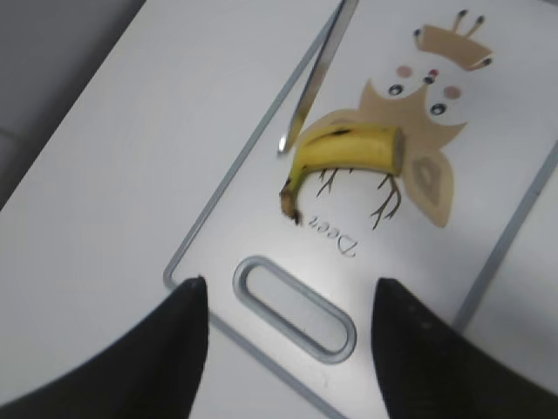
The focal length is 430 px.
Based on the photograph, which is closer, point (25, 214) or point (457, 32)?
point (457, 32)

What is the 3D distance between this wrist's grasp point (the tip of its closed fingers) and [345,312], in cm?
22.4

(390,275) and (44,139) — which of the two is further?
(44,139)

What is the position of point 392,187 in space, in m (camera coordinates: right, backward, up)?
(0.090, -0.344, 0.007)

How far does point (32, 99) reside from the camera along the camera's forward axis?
1.501ft

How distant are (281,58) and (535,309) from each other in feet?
0.96

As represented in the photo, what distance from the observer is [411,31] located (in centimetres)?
37.3

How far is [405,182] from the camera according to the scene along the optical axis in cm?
34.2

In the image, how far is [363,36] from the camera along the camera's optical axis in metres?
0.39

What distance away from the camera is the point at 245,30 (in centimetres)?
42.3

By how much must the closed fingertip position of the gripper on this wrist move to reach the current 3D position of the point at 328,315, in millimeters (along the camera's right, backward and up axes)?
(35, -215, -61)

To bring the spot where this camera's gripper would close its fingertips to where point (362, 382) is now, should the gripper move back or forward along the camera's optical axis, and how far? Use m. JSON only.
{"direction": "forward", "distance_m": 0.197}

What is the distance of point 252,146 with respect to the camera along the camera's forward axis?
38.9cm

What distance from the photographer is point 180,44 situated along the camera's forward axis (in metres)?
0.44

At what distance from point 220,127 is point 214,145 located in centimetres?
1.8

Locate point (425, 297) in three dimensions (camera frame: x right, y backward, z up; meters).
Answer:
(0.107, -0.318, -0.074)

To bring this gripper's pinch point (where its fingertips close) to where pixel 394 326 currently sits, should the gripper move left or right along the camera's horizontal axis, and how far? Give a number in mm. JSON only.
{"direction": "right", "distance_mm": 24}

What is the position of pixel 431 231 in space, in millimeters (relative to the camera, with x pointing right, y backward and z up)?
(115, -328, -27)

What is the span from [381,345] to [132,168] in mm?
362

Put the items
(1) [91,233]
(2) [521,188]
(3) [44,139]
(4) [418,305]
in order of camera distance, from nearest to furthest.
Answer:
(4) [418,305]
(2) [521,188]
(1) [91,233]
(3) [44,139]

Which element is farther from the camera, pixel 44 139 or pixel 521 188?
pixel 44 139

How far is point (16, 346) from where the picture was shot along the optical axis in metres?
0.41

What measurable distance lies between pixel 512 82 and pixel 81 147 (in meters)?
0.40

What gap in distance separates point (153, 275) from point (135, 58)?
0.752 feet

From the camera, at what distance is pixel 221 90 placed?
1.359 ft

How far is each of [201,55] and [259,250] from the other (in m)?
0.21

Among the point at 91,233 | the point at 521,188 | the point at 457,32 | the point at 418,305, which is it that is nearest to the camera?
the point at 418,305
